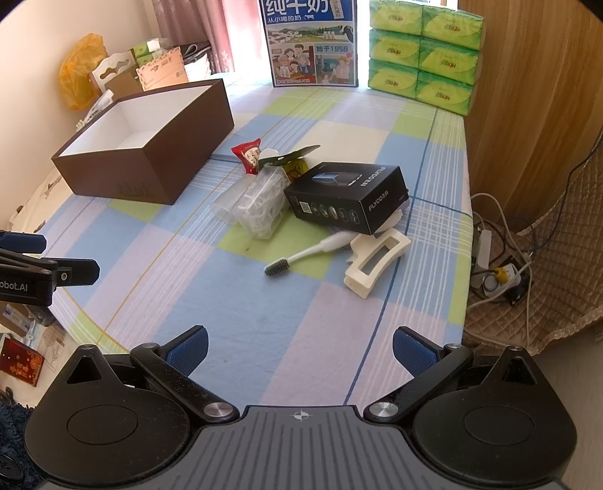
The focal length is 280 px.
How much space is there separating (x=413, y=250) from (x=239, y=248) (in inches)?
8.53

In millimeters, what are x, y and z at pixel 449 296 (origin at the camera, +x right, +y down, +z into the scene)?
(165, 42, 284)

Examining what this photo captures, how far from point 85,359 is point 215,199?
1.213 ft

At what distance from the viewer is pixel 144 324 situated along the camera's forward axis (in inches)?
11.62

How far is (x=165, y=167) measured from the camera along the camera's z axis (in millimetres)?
372

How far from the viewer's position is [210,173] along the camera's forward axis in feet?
1.479

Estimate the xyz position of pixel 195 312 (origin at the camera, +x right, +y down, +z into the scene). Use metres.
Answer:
(-0.122, 0.060, 0.301)

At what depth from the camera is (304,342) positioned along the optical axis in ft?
0.892

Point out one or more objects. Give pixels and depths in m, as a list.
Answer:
- black carton [348, 196]: 0.275 m
- cream hair clip [372, 264]: 0.309 m
- white toothbrush [309, 252]: 0.324 m

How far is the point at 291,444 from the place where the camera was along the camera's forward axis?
0.047 m

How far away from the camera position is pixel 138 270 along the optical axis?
343 mm

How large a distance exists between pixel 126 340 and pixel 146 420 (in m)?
0.304

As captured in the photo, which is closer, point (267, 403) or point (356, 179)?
point (267, 403)

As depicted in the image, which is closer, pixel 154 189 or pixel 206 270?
pixel 206 270

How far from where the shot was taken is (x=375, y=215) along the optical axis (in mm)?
280

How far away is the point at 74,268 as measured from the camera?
148 mm

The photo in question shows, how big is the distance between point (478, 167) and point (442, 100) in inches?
11.95

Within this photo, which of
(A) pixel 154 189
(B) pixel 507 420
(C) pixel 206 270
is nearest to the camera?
(B) pixel 507 420
